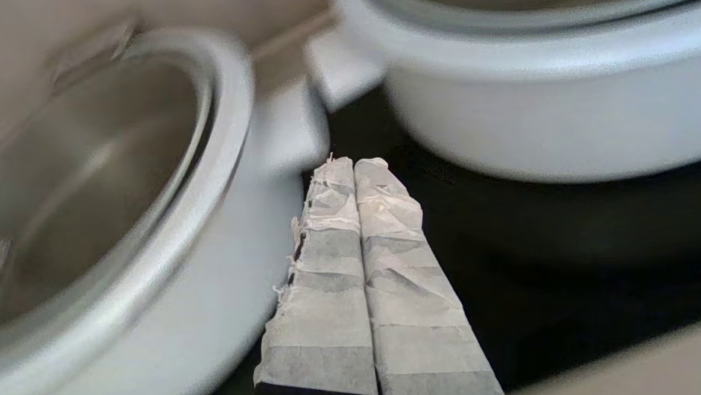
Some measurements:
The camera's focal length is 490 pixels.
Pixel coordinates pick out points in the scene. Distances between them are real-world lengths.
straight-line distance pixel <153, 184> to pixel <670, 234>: 42.8 centimetres
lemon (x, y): no lemon in view
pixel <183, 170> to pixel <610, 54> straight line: 22.9 centimetres
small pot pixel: <579, 101>
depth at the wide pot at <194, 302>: 27.7 centimetres
